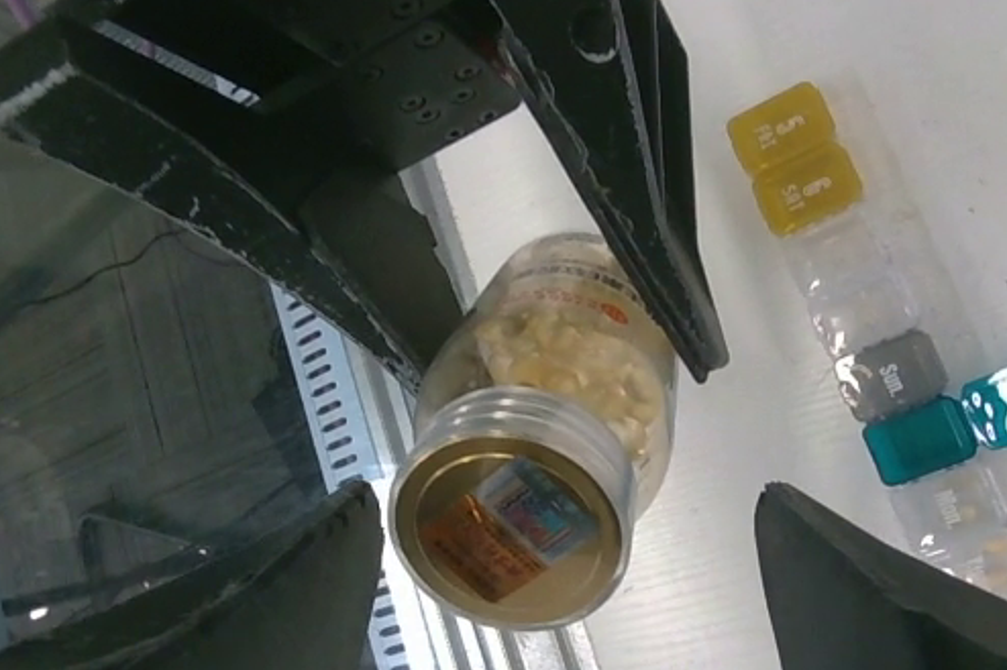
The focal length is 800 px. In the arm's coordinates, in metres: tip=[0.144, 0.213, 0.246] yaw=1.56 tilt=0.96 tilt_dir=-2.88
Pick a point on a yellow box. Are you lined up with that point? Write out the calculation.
Yellow box: pixel (789, 123)
Going straight down, the gripper lands at: (570, 496)
Offset right in the image: about 0.020 m
Offset up in the image: about 0.142 m
Image right, in the arm's axes = (cos(yaw), sin(yaw)) = (cos(1.56), sin(1.56)) = (0.011, 1.000)
Image up, in the arm's axes = (-sin(yaw), cos(yaw)) = (-1.000, 0.011)
Move = offset right * image right + offset up * image up = 0.020 * (0.011, 1.000) + 0.142 * (-1.000, 0.011) = (-0.142, 0.022) m
Target = tip + move = (0.144, 0.213) + (-0.142, 0.022) = (0.002, 0.235) m
Length of the move = sqrt((-0.142)^2 + 0.022^2) = 0.144 m
Lined up (within 0.02 m)? 0.144 >= 0.02, so no
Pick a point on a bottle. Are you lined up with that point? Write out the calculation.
Bottle: pixel (526, 479)
Going straight down, the gripper lands at: (570, 496)
Offset right in the image: about 0.004 m
Offset up in the image: about 0.005 m
Image right, in the arm's axes = (cos(yaw), sin(yaw)) = (cos(1.56), sin(1.56)) = (0.011, 1.000)
Image up, in the arm's axes = (-sin(yaw), cos(yaw)) = (-1.000, 0.011)
Move = offset right * image right + offset up * image up = 0.004 * (0.011, 1.000) + 0.005 * (-1.000, 0.011) = (-0.005, 0.004) m
Target = tip + move = (0.144, 0.213) + (-0.005, 0.004) = (0.139, 0.217) m
Length of the move = sqrt((-0.005)^2 + 0.004^2) = 0.006 m
Lined up (within 0.02 m)? 0.006 < 0.02, so yes
